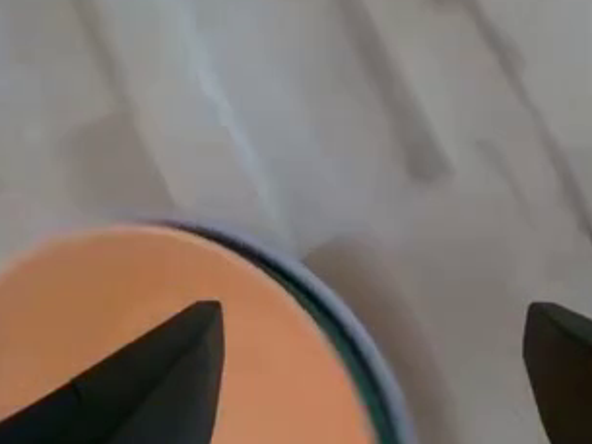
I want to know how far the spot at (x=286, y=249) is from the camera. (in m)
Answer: 0.290m.
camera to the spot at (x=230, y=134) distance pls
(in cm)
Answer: 29.9cm.
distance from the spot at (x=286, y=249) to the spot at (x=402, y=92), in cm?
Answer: 8.8cm.
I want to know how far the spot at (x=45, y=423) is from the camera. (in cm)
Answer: 6.5cm.
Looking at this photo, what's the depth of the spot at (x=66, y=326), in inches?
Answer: 8.9in.
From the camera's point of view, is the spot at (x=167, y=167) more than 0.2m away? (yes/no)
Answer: Yes.
